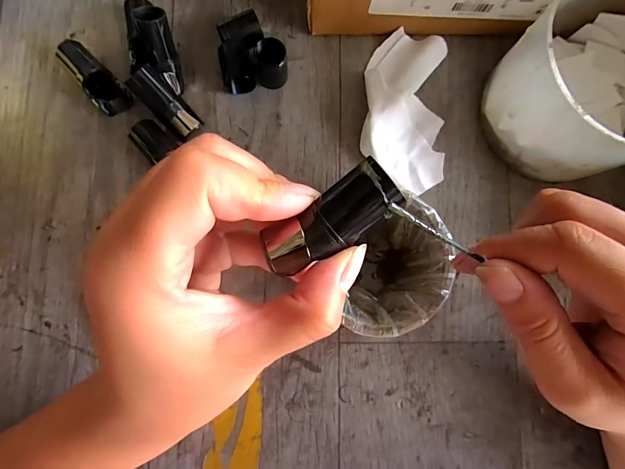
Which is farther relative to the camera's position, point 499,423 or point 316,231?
point 499,423

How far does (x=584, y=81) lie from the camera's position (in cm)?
23.8

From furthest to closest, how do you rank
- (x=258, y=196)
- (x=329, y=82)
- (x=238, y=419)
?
(x=329, y=82) > (x=238, y=419) > (x=258, y=196)

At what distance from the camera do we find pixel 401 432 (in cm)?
23.8

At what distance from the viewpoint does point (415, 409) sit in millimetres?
240

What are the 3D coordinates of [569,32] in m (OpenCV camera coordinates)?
(0.189, -0.148, 0.252)

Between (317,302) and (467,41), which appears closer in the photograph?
(317,302)

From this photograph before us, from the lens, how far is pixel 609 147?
0.188m

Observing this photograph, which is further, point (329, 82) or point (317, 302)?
point (329, 82)

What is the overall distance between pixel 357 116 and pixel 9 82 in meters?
0.255

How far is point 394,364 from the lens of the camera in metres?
0.242

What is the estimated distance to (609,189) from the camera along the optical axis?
0.855 ft

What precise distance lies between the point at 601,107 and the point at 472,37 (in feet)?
0.343

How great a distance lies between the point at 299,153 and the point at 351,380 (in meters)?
0.167

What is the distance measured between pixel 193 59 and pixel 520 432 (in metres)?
0.359

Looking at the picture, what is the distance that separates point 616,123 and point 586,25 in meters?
0.073

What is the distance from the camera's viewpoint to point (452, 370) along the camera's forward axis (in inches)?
9.58

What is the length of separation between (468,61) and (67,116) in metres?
0.305

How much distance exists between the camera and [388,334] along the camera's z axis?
195 mm

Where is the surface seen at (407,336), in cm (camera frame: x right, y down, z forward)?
(6.8, 7.2, 24.4)

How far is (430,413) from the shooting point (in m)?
0.239

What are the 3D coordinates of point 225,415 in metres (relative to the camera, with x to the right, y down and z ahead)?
(-0.059, 0.124, 0.234)

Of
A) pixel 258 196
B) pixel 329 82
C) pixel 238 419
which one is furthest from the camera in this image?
pixel 329 82
